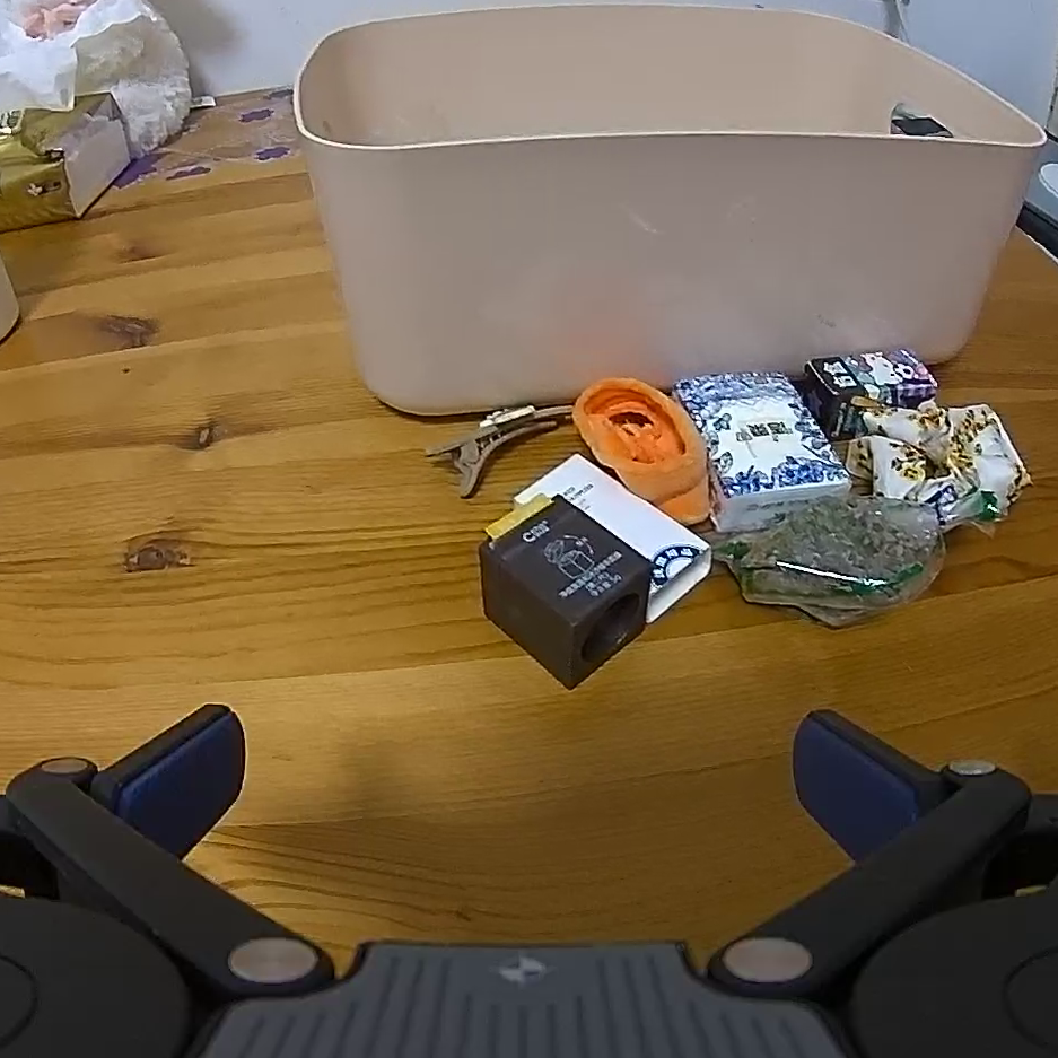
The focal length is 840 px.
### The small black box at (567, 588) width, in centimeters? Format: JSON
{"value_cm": 4.9}

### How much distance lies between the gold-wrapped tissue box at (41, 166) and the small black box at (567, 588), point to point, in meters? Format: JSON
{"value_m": 0.479}

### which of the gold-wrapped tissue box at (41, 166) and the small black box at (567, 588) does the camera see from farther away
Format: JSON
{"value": "gold-wrapped tissue box"}

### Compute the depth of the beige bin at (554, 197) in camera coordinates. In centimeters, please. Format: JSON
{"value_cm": 24.9}

